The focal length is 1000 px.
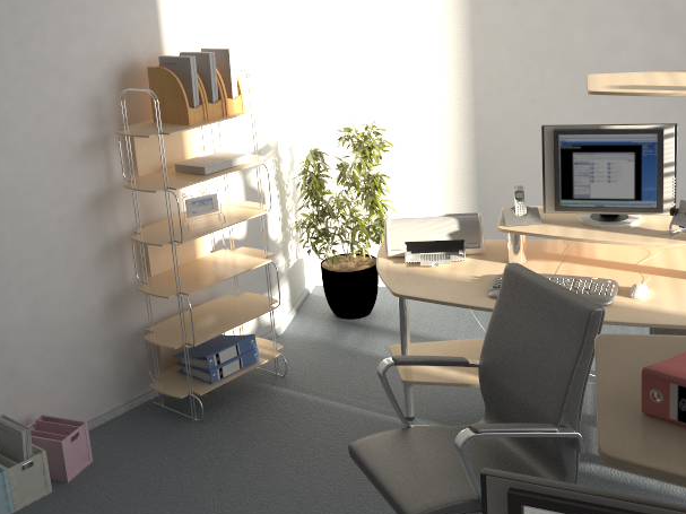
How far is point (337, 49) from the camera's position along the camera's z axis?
587 centimetres

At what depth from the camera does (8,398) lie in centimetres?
435

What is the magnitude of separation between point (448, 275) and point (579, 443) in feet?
4.36

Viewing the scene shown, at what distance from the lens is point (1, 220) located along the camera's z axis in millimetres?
4178

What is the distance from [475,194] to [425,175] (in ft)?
1.02

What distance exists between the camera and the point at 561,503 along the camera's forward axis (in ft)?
5.27

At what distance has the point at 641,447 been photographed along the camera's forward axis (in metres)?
1.39

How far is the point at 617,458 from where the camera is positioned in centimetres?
137

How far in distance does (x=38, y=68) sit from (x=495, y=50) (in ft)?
8.70

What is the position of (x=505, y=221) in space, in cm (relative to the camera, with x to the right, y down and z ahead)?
(69, -15, 431)

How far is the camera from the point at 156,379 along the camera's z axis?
484cm

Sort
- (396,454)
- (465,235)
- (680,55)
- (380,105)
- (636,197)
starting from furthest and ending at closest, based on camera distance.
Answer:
(380,105), (680,55), (465,235), (636,197), (396,454)

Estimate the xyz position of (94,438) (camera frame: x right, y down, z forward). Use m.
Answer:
(-1.15, 0.84, 4.61)

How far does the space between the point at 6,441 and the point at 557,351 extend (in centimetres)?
235

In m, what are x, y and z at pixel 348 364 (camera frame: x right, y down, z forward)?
(0.03, 0.55, 5.22)

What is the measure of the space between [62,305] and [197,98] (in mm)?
1121

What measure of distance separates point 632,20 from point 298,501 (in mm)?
3182

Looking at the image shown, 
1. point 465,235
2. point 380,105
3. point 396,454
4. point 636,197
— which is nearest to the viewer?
point 396,454

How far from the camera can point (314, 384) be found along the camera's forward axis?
5.02 m

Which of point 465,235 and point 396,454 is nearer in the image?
point 396,454

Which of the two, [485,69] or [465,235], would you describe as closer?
[465,235]

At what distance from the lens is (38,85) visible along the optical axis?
4.21m

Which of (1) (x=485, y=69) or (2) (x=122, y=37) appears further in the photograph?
(1) (x=485, y=69)
